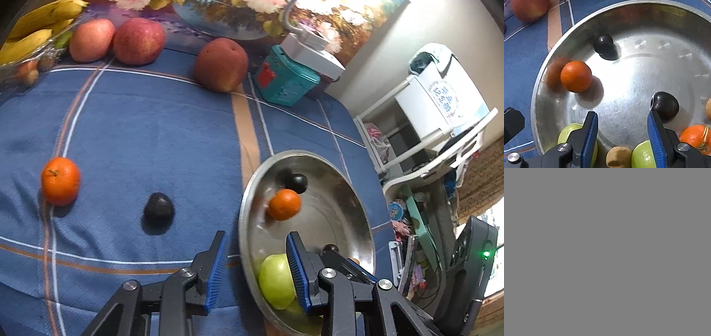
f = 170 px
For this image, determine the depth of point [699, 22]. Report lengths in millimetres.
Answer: 156 mm or so.
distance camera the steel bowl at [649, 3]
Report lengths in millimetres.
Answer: Roughly 179 mm.
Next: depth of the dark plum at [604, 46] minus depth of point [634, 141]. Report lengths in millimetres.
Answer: By about 35 mm.
